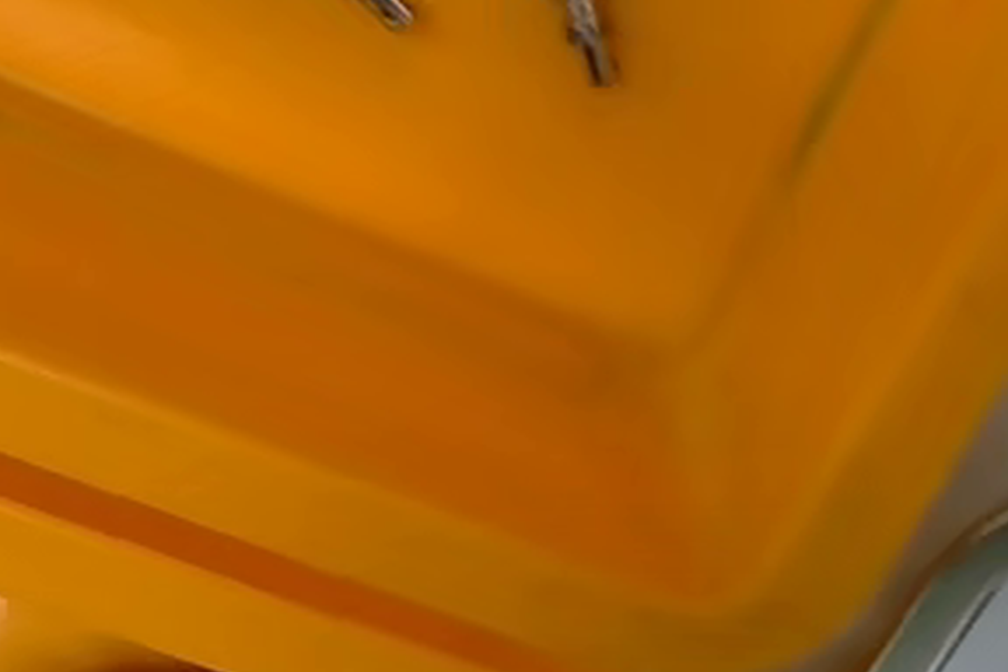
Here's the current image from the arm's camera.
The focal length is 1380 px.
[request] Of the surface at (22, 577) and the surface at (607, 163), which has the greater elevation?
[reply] the surface at (22, 577)
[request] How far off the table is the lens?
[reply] 225 mm
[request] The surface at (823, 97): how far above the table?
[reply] 0 mm
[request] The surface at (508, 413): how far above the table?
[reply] 35 mm
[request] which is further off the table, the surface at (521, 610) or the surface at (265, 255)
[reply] the surface at (521, 610)
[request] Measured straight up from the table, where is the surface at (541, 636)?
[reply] 65 mm
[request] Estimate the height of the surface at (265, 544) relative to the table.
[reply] 65 mm
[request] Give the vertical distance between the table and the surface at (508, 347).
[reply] 17 mm
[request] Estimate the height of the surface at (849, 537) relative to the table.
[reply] 67 mm
